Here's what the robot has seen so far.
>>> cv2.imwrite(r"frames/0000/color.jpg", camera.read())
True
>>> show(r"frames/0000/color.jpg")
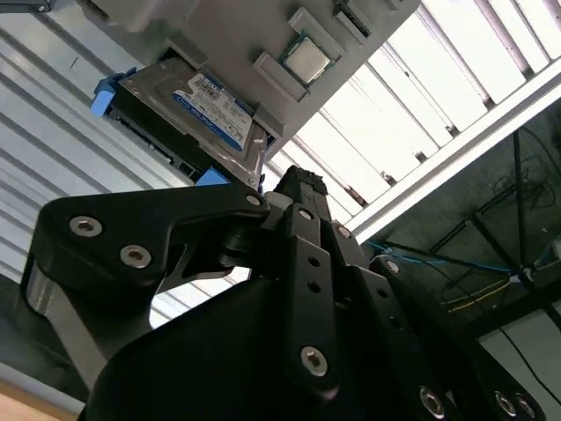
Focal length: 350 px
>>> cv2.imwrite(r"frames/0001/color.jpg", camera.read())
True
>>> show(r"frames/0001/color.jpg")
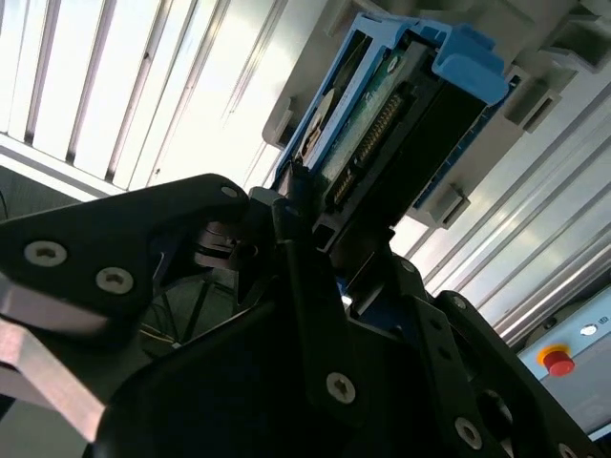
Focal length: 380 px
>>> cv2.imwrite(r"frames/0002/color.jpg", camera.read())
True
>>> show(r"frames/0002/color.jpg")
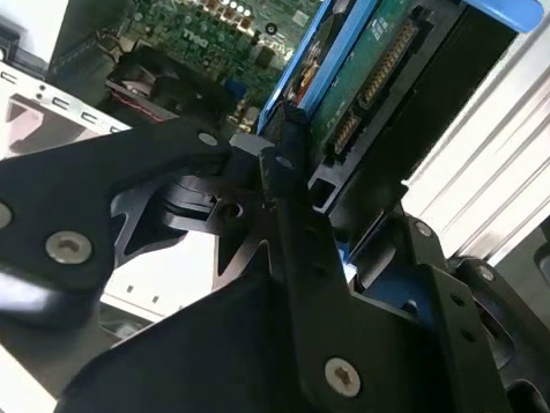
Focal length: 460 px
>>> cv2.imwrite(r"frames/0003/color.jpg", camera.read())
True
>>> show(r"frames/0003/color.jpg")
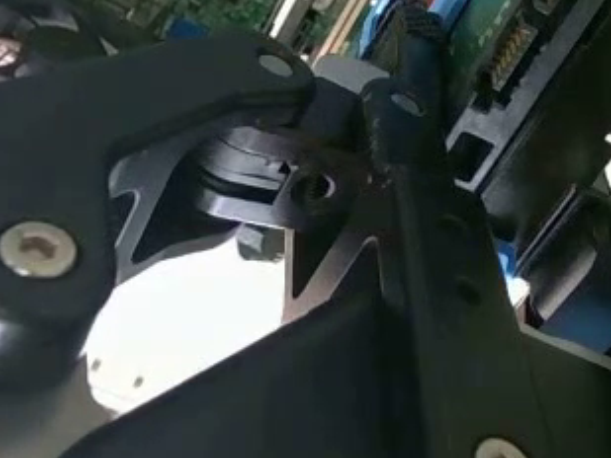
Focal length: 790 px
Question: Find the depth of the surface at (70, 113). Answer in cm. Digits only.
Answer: 8.7

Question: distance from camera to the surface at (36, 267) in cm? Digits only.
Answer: 7.1

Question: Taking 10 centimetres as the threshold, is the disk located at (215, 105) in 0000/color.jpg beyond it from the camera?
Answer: Yes

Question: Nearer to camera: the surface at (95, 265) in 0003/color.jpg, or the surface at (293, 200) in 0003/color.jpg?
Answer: surface at (95, 265) in 0003/color.jpg

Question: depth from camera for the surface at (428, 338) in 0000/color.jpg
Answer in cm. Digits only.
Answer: 9.8

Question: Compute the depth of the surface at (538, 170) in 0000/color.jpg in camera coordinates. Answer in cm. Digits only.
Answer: 125.4

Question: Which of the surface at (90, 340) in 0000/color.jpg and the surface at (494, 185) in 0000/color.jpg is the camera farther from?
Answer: surface at (494, 185) in 0000/color.jpg

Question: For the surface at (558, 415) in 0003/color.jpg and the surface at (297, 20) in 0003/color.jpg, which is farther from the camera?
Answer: surface at (297, 20) in 0003/color.jpg

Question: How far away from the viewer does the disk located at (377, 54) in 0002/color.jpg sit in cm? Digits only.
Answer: 11.6

